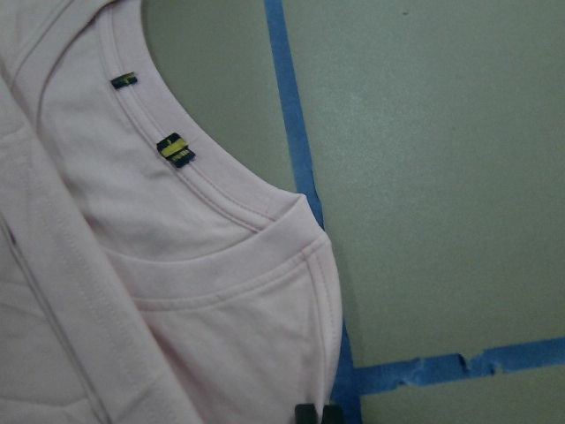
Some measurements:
Query: Range to the surface at (99, 158), in millimeters? Answer in JSON.
Result: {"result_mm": 189}
Query: Is the surface at (339, 34) nearer to the point the photo was taken from than the surface at (82, 327)? Answer in JSON.
Result: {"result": false}
Query: Tell me if the surface at (513, 185) is nearer to the camera than 100 mm. Answer in JSON.
Result: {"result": false}
Query: Which is at less depth: the surface at (282, 91) or the surface at (503, 318)? Answer in JSON.
Result: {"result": "surface at (503, 318)"}
Query: Give the depth of the surface at (252, 55) relative to the camera. I need it in millimeters. Answer in JSON.
Result: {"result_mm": 215}
Query: How long would a straight line from the surface at (99, 158) to the surface at (339, 34) be, in millimeters? Answer in JSON.
Result: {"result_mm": 140}
Query: Find the distance between the surface at (282, 91) and the surface at (513, 185). I need it in millimeters. Answer in JSON.
Result: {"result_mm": 119}
